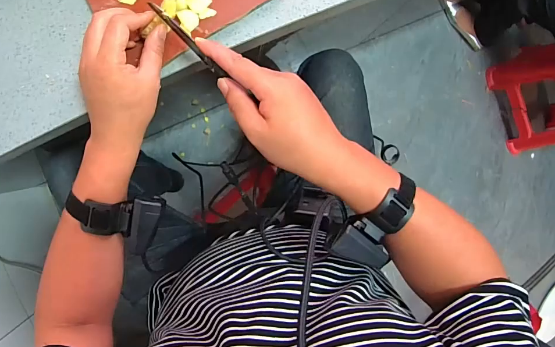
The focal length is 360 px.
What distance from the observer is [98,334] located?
34.3cm

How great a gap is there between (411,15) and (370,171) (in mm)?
1158

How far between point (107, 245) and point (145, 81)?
18.3 centimetres

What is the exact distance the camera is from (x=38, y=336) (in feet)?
0.98

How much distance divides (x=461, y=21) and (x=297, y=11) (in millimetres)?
1189

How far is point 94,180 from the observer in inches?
13.14

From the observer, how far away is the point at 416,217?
335 mm

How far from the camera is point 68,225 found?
0.34 m

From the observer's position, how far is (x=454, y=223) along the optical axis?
0.33m

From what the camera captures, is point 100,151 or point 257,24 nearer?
point 100,151

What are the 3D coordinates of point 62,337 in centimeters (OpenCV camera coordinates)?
(-21.4, 18.7, 30.4)

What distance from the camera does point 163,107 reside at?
1.10 m

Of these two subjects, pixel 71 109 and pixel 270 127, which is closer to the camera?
pixel 270 127

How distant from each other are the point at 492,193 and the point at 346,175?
130.3 cm

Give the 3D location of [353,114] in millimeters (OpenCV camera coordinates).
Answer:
(138, -100, 624)

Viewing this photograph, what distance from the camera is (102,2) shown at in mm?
346

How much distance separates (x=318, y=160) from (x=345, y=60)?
15.21 inches

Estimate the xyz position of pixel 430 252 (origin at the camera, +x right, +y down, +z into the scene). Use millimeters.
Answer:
(156, 82, 332)

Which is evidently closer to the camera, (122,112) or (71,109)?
(122,112)

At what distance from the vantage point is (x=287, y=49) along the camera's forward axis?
1.15 meters

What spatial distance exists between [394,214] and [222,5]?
0.940 feet
